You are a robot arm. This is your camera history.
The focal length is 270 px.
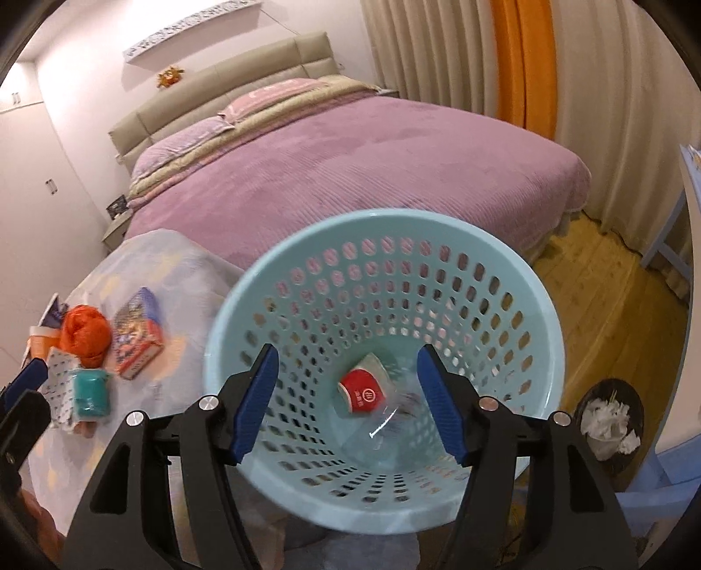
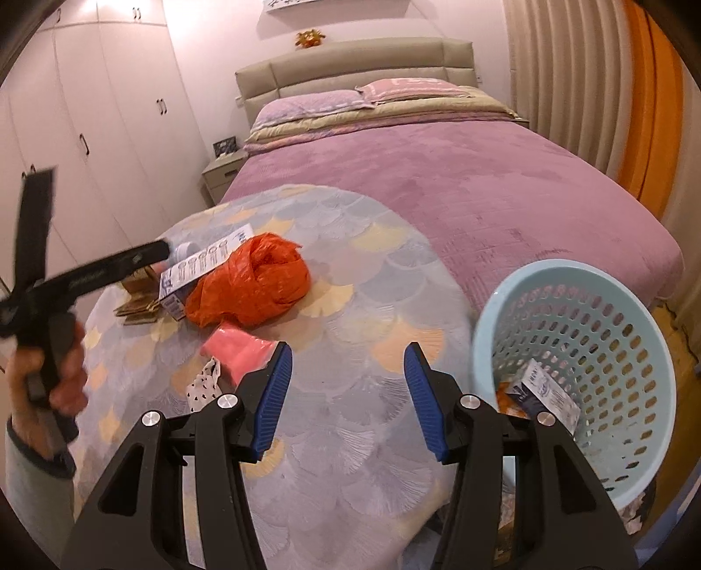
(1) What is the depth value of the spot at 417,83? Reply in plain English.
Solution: Roughly 1.313m.
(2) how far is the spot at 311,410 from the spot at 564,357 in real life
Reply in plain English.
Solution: I get 0.355m.
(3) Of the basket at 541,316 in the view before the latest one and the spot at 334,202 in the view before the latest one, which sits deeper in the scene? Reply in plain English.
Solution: It's the spot at 334,202 in the view before the latest one.
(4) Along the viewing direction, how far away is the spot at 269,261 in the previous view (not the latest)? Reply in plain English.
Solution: Close to 0.238m.
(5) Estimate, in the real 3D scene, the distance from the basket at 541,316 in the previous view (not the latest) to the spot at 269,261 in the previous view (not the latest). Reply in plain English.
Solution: They're about 0.229m apart.
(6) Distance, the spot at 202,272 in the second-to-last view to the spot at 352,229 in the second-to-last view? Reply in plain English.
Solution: They're about 0.160m apart.
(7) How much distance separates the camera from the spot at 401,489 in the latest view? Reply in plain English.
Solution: Looks like 0.130m.
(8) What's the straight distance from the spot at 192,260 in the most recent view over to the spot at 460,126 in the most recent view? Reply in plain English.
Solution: Somewhere around 1.457m.
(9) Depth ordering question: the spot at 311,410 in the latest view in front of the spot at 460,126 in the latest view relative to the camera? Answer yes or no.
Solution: yes
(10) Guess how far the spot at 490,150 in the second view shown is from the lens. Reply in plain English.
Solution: Estimated at 0.911m.
